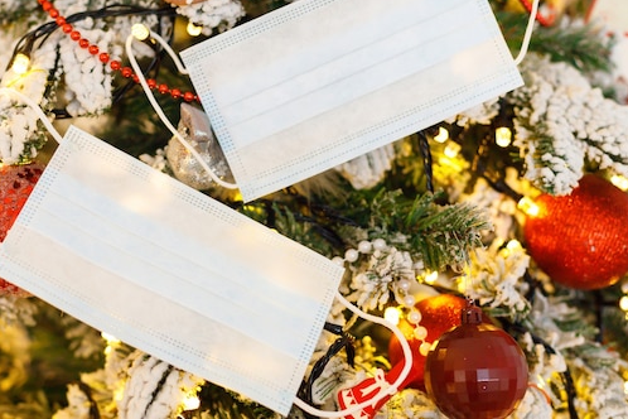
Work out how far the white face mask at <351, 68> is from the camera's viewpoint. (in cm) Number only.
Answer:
58.3
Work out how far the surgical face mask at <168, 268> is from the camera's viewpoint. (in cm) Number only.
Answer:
57.3
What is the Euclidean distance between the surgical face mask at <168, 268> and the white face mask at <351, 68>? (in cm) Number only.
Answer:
15.6
